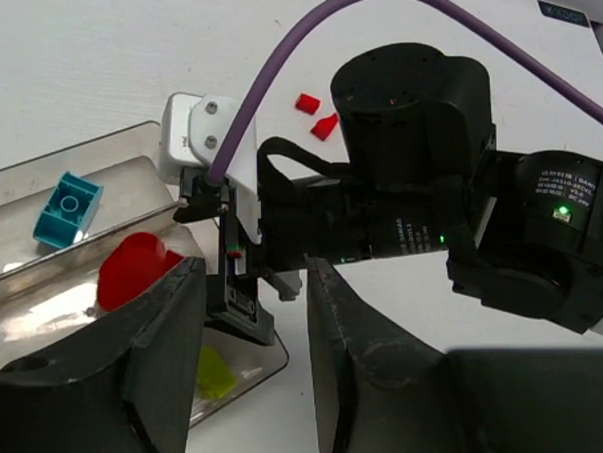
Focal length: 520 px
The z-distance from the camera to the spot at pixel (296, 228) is thirty-one centimetres.
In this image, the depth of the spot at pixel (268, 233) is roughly thirty-one centimetres.
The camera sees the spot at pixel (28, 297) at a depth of forty-one centimetres.
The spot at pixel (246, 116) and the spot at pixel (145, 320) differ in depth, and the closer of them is the spot at pixel (145, 320).
